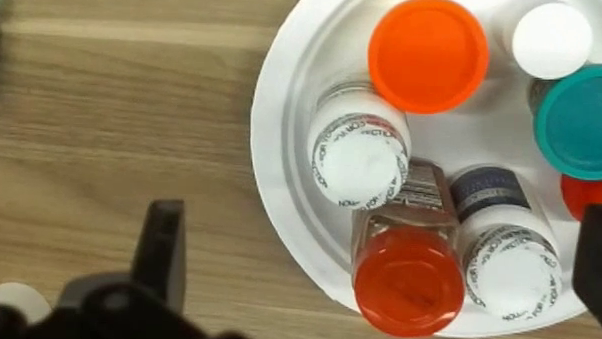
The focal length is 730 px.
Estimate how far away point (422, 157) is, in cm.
38.5
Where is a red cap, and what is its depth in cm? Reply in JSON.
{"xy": [408, 280], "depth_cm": 29.5}
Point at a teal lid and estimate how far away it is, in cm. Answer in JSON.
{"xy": [599, 115], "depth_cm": 31.7}
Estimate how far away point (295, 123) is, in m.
0.373
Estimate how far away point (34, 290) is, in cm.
44.5
